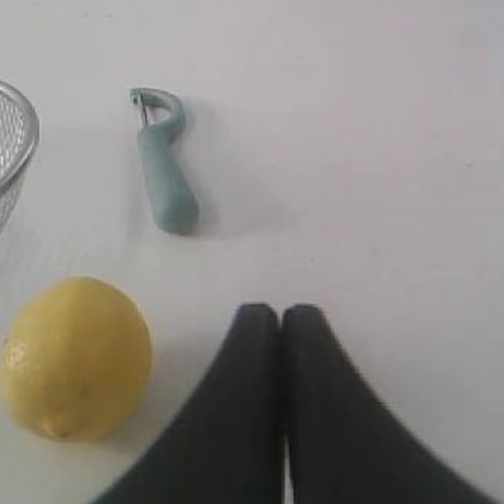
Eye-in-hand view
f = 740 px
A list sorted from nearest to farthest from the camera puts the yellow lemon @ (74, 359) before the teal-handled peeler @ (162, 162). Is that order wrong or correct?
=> correct
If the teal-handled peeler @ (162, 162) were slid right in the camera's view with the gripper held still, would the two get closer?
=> yes
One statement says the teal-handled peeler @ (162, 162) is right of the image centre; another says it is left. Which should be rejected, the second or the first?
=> the first
